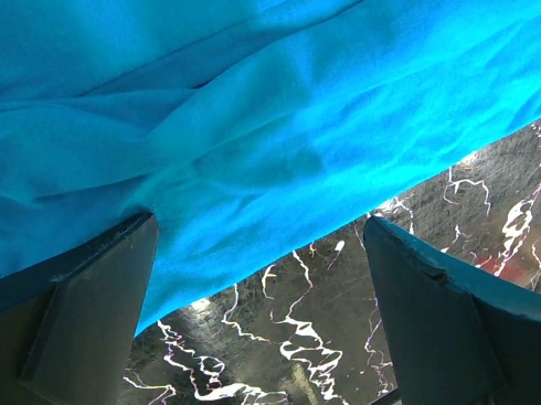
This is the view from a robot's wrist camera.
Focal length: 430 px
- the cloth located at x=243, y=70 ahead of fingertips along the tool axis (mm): 14
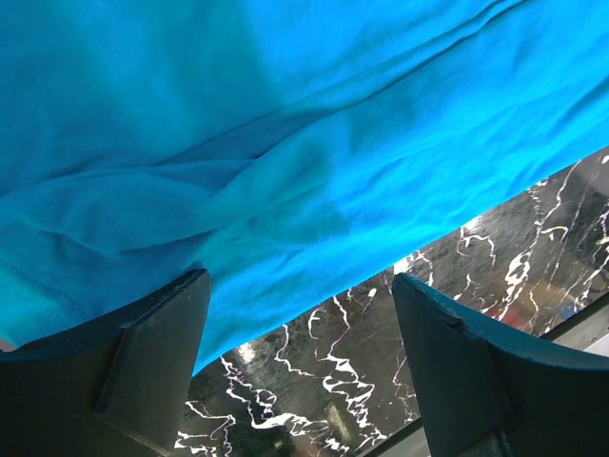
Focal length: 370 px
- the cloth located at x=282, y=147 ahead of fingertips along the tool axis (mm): 20
